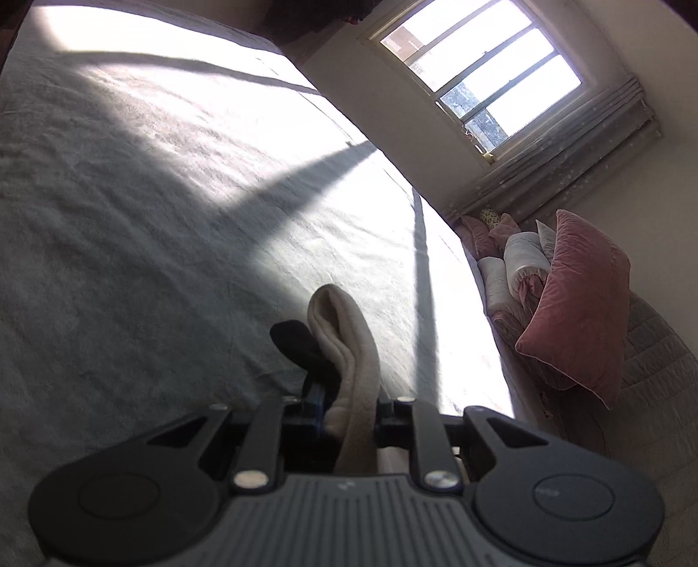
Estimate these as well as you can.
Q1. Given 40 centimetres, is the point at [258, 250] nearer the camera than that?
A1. yes

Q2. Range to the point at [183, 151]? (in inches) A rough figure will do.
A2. It's about 11 inches away.

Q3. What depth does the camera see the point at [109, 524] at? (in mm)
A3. Looks like 38 millimetres.

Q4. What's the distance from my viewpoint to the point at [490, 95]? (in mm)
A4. Somewhere near 1952 millimetres.

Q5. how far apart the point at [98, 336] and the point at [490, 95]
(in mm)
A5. Estimated: 2756 millimetres.

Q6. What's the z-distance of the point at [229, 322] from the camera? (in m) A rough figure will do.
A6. 0.22 metres.

